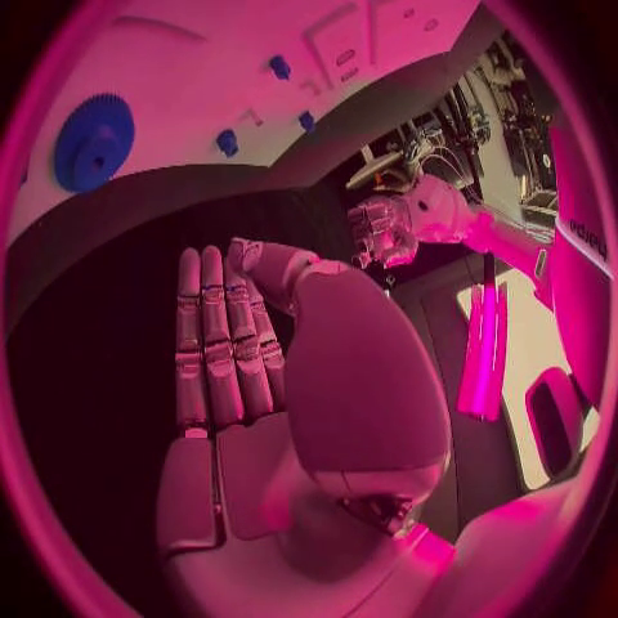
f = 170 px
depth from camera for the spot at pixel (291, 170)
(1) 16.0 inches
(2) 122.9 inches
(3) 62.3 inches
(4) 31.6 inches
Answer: 1
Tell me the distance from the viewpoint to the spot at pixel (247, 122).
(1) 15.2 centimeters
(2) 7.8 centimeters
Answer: 1
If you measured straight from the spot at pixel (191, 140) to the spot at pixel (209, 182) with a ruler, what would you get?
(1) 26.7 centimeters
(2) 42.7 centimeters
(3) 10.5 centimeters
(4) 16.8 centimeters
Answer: 3
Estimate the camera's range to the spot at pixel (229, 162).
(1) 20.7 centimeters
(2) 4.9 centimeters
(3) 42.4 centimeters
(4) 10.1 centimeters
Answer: 1
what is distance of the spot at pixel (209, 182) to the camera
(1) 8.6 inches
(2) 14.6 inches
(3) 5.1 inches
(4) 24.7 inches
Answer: 1
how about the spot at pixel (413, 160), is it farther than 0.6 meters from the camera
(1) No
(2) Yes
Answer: 2
